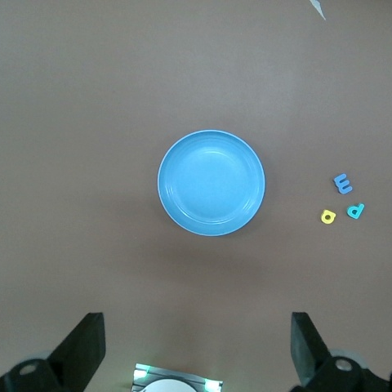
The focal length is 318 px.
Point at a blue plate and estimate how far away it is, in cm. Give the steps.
Pixel: (210, 182)
Edge pixels: (157, 183), (265, 183)
Size in pixels = 265 - 157 = 108 px
Real size ~ 19.9 cm
Distance from the camera = focal length * real size / size in pixels = 318 * 19.9 / 108 = 58.6 cm
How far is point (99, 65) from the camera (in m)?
0.570
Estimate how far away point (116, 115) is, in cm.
58.6
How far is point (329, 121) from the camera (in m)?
0.581
